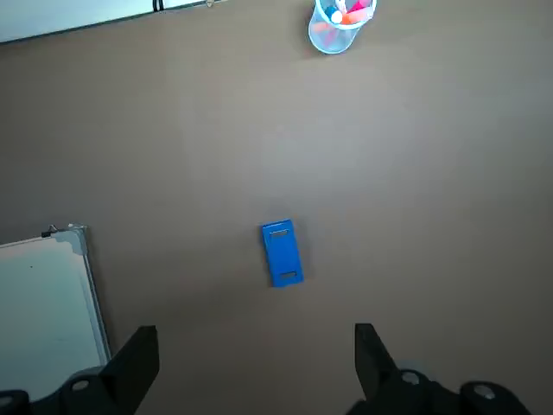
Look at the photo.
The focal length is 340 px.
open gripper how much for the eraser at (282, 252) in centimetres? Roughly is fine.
6 cm.
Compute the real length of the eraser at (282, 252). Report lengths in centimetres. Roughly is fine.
11 cm.
